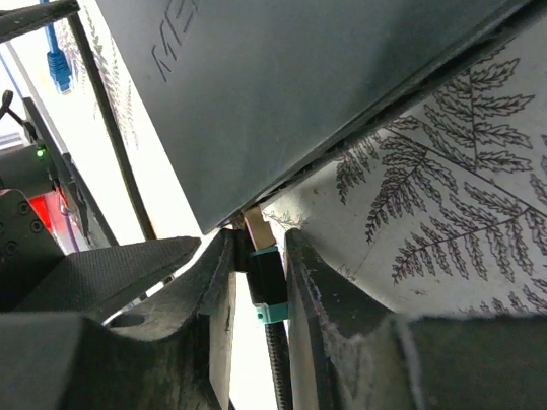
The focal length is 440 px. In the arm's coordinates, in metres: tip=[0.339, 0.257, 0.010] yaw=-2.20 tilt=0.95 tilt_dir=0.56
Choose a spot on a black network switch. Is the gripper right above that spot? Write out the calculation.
Black network switch: pixel (358, 46)
Spot straight below the gripper: (285, 225)
Gap right in the image ≈ 0.047 m
Gap up in the image ≈ 0.076 m
Image right, in the arm's axes = (cos(yaw), sin(yaw)) = (cos(-2.20), sin(-2.20)) = (-0.589, -0.808)
Image up, in the arm's axes = (-sin(yaw), cos(yaw)) = (0.808, -0.589)
Move = gap right × image right + gap up × image up = 0.047 × (-0.589, -0.808) + 0.076 × (0.808, -0.589) = (0.034, -0.083) m
Target = tip + move = (0.339, 0.257) + (0.034, -0.083) = (0.373, 0.174) m
Distance to move = √(0.034² + (-0.083)²) = 0.090 m
Lined up (within 0.02 m)? 0.090 ≥ 0.02, so no
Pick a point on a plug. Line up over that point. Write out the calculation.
Plug: pixel (268, 291)
Spot straight below the gripper: (285, 225)
Gap right in the image ≈ 0.019 m, after correcting for the viewing angle (in raw pixels, the point is left of the landing spot)
Gap up in the image ≈ -0.004 m
Image right, in the arm's axes = (cos(yaw), sin(yaw)) = (cos(-2.20), sin(-2.20)) = (-0.589, -0.808)
Image up, in the arm's axes = (-sin(yaw), cos(yaw)) = (0.808, -0.589)
Move = gap right × image right + gap up × image up = 0.019 × (-0.589, -0.808) + (-0.004) × (0.808, -0.589) = (-0.014, -0.013) m
Target = tip + move = (0.339, 0.257) + (-0.014, -0.013) = (0.325, 0.244) m
Distance to move = √((-0.014)² + (-0.013)²) = 0.019 m
Lined up before moving (within 0.02 m)? 0.019 < 0.02, so yes
